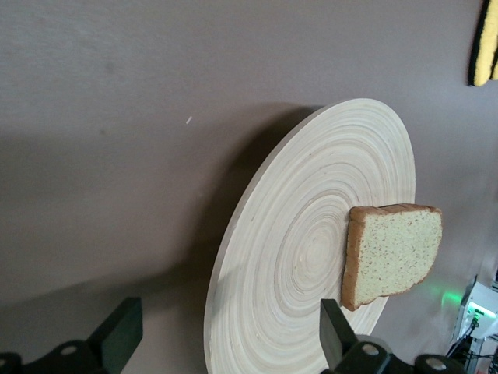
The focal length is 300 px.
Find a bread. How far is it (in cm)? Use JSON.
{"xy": [393, 239], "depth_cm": 33.4}
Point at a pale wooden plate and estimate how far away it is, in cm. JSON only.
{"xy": [346, 157], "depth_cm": 27.6}
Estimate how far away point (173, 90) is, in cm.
17.1
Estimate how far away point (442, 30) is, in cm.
40.8
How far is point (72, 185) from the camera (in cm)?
14.7
